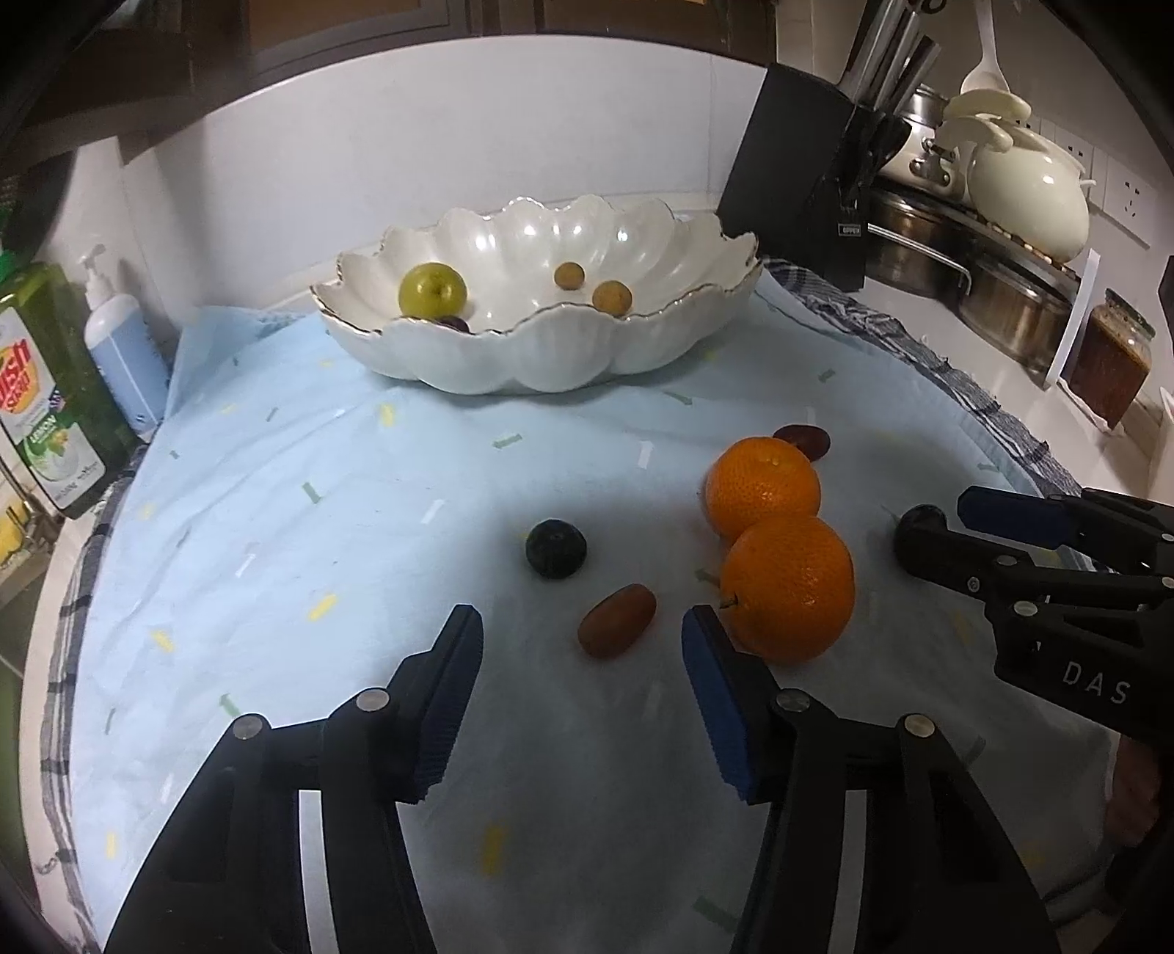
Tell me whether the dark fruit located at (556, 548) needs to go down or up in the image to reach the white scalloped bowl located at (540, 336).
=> up
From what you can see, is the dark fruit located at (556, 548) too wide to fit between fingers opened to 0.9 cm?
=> yes
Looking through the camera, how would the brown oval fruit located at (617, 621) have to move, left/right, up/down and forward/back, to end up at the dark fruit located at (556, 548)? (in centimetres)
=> left by 2.0 cm; up by 2.1 cm; forward by 2.1 cm
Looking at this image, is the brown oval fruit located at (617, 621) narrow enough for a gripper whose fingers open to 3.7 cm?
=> yes
